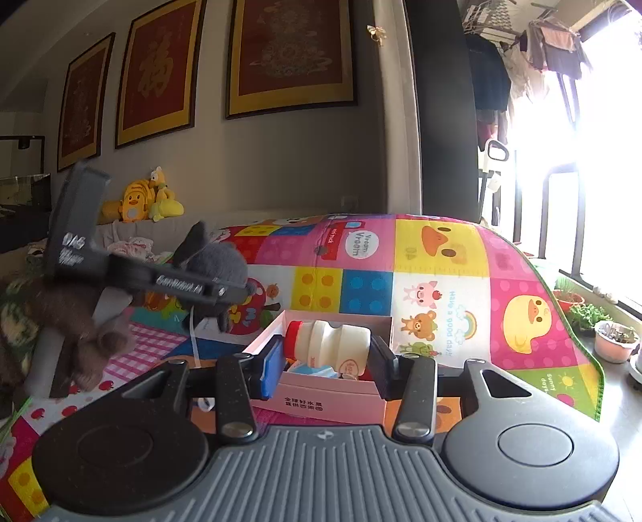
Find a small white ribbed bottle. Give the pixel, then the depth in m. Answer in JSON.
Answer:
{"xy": [333, 341], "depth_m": 0.131}

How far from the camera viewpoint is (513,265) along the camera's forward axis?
54.3cm

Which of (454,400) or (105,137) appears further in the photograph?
(105,137)

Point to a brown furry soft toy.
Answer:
(76, 321)

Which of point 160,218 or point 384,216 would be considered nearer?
point 384,216

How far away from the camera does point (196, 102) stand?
4.611 feet

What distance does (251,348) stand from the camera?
16.10 inches

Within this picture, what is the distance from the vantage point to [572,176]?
188.5cm

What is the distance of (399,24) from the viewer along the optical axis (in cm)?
66.0

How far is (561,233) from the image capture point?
7.364 ft

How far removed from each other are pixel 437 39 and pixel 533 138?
1646 mm

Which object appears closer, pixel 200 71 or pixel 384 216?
pixel 384 216

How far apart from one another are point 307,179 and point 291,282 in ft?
3.078

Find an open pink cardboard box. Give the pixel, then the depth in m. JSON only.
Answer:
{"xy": [328, 401], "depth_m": 0.336}

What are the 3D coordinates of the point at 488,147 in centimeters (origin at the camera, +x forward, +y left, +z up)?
(127.6, -83.3, 63.1)

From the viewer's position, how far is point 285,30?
121.5cm

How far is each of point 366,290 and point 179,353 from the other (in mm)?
385

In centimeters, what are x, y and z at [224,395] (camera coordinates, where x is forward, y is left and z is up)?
(7.0, 2.6, -3.3)

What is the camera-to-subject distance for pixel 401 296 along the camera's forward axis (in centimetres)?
56.5

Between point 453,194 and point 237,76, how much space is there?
1265 mm
